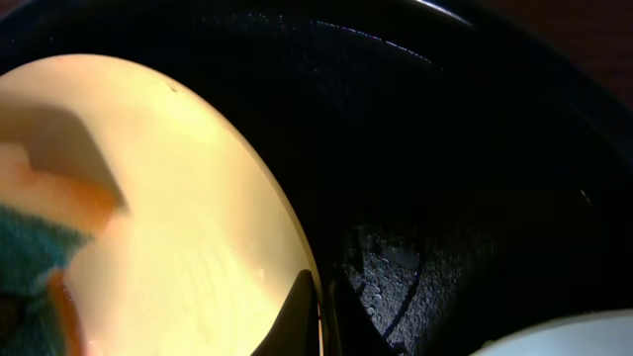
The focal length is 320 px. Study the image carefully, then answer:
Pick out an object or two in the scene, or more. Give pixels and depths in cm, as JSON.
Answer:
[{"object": "tray", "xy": [475, 148], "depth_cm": 11.5}]

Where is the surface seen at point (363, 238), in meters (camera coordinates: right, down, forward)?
(0.019, 0.024, 0.123)

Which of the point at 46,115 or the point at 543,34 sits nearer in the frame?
the point at 543,34

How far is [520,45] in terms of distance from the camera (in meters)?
0.10

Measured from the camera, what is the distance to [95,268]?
0.458 feet

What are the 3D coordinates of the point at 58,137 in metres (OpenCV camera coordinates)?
(-0.111, -0.017, 0.139)

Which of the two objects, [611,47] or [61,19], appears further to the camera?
[61,19]

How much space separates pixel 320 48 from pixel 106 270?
130 millimetres

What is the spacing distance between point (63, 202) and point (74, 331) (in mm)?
57

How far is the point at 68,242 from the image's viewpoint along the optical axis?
14.2 centimetres

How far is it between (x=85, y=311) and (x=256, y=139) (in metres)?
0.11

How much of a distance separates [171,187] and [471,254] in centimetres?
11.8

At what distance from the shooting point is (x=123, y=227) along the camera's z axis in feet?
0.45

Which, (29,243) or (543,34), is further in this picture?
(29,243)

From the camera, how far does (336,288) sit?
3.04 inches

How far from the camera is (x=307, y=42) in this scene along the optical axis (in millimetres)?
121

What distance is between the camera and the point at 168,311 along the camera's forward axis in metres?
0.13

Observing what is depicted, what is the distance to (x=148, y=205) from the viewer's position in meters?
0.13
